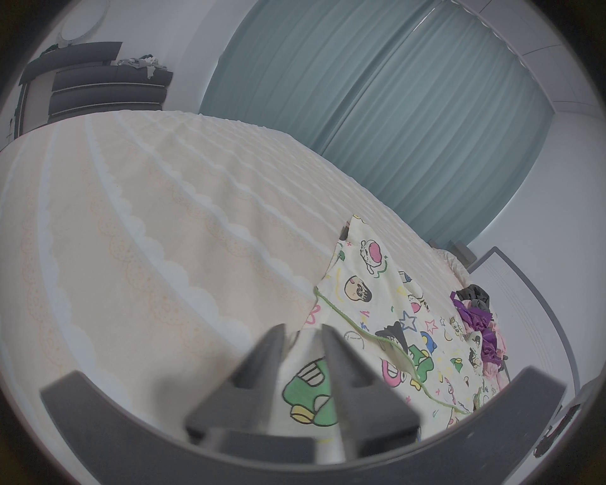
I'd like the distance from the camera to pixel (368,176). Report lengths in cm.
~127.8 cm
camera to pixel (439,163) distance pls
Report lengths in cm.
~102.9 cm
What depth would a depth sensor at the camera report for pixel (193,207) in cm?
~14.2 cm
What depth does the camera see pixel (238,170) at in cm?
~24.7 cm
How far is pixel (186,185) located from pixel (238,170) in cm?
~10.8 cm
